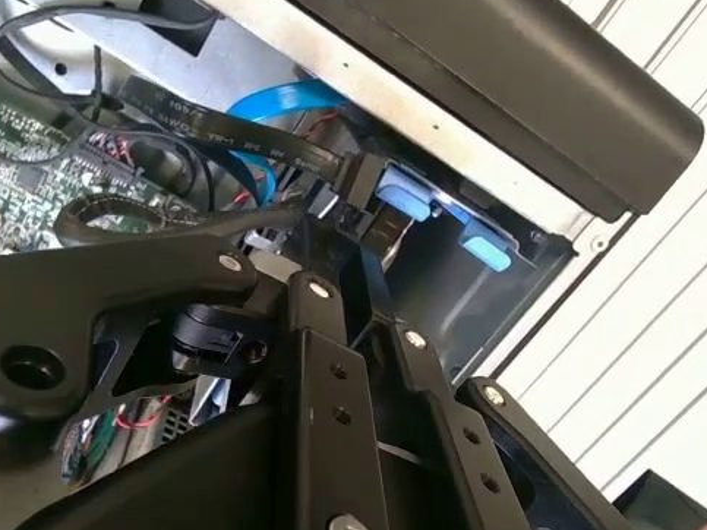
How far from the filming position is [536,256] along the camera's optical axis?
184 mm

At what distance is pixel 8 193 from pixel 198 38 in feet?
0.52

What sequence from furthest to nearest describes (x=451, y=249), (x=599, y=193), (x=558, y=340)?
(x=558, y=340) > (x=451, y=249) > (x=599, y=193)

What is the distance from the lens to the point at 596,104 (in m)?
0.16

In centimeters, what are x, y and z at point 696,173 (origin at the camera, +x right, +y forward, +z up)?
(19.5, 34.5, 5.2)

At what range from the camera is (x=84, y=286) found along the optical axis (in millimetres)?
85

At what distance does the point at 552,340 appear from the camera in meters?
0.38

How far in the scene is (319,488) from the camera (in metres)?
0.07

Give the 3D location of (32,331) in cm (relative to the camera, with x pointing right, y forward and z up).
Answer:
(-4.2, 7.2, -0.9)

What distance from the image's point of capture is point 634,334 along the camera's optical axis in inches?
15.30

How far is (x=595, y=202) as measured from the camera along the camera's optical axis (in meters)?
0.17

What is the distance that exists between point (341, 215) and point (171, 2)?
0.306 feet

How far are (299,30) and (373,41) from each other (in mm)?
18

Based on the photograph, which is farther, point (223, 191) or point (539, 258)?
point (223, 191)

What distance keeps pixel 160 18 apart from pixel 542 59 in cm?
12.2

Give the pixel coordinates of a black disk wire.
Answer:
[286, 139]

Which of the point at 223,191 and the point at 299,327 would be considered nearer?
the point at 299,327

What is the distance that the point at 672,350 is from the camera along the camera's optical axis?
39.9 centimetres
